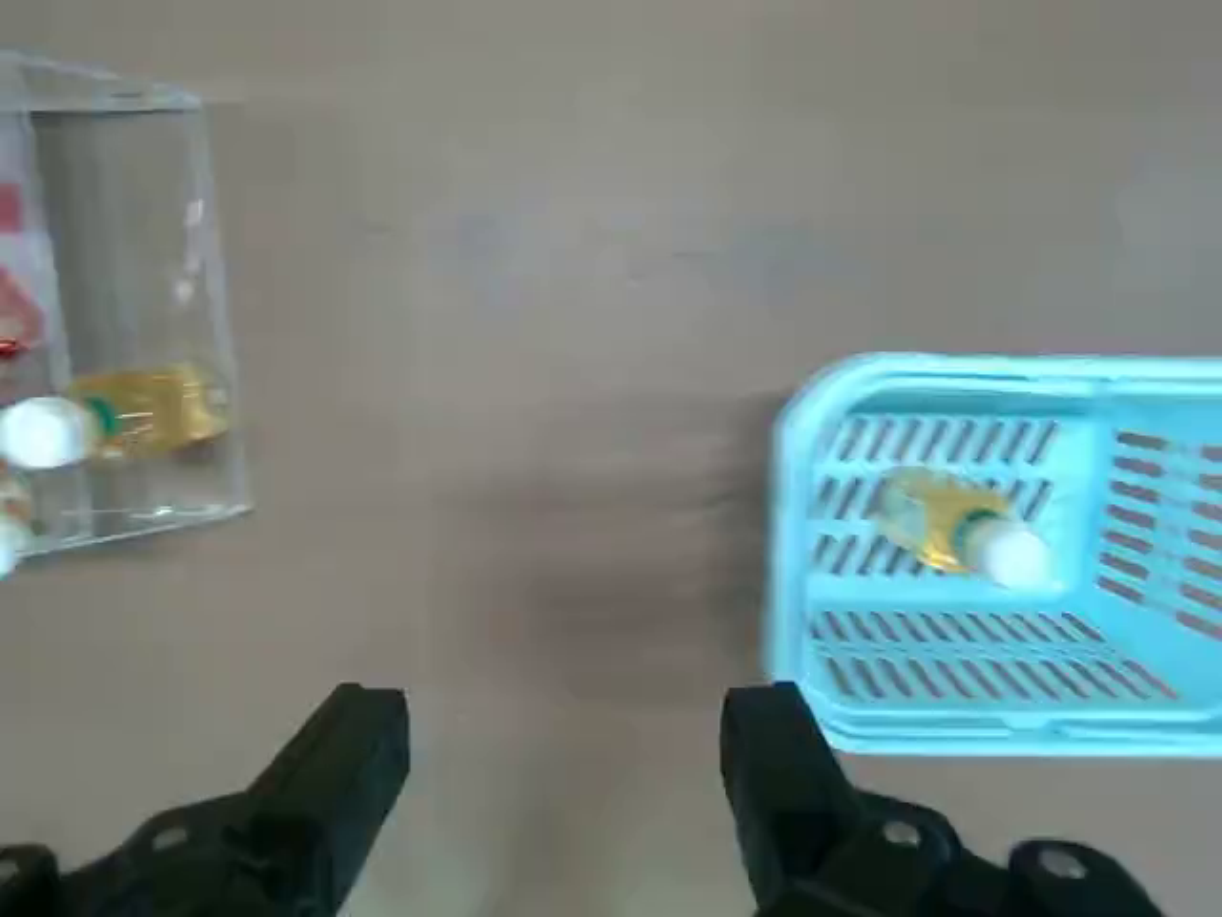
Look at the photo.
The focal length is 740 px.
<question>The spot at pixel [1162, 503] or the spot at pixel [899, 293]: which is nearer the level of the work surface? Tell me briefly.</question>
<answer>It's the spot at pixel [899, 293].</answer>
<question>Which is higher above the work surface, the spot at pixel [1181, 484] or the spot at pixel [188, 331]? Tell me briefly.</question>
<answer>The spot at pixel [1181, 484] is higher.</answer>
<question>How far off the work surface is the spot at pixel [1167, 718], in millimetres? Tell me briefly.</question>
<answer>It's 165 mm up.</answer>
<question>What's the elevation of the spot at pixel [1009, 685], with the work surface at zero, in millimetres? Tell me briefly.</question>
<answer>Its height is 130 mm.</answer>
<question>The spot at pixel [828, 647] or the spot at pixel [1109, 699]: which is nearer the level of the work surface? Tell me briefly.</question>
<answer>It's the spot at pixel [828, 647].</answer>
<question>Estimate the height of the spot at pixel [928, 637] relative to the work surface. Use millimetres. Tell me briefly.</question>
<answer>Its height is 66 mm.</answer>
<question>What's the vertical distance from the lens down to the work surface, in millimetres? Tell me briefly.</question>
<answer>The camera is at 577 mm.</answer>
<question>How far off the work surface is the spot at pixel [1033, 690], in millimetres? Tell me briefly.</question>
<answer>Its height is 135 mm.</answer>
